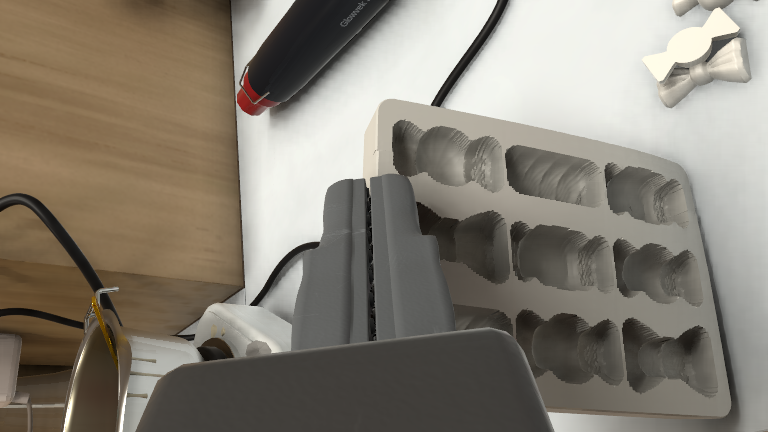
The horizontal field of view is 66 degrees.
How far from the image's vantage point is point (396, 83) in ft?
1.250

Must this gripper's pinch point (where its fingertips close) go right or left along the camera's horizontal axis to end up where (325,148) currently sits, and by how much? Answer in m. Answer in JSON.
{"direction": "left", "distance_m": 0.040}

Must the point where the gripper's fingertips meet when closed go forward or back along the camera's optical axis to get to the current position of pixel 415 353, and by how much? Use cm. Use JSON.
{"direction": "back", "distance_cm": 12.0}

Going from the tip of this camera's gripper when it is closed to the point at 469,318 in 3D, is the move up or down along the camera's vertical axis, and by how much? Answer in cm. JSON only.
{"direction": "down", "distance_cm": 3.3}

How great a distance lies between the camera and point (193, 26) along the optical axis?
2.053ft

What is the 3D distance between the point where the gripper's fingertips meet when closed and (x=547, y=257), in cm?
6.3

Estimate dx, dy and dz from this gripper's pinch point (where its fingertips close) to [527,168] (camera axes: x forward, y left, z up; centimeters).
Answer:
(3.0, -5.1, 1.2)

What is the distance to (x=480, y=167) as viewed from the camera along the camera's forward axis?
0.632 ft

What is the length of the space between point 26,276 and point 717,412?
450 millimetres

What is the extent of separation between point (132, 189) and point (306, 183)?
15.4cm

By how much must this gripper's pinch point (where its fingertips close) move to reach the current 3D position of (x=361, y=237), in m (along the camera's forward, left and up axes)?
(-0.035, 0.001, -0.008)

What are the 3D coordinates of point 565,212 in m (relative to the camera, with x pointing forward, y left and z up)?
(0.187, -0.057, 0.001)

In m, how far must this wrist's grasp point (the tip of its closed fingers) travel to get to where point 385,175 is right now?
0.011

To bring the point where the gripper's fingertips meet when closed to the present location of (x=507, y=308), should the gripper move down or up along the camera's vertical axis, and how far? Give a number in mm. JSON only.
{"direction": "down", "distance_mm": 30}

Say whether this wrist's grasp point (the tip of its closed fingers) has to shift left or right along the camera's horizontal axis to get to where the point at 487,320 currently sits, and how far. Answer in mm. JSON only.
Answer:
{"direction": "right", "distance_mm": 34}

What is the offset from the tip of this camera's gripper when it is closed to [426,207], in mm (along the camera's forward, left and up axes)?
(3, -16, -1)

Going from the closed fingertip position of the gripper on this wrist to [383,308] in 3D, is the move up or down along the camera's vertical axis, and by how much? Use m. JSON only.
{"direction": "down", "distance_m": 0.020}

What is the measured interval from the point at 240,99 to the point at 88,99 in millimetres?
132

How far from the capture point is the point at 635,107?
0.241 m

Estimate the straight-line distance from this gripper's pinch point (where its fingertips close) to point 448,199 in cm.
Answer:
2.3
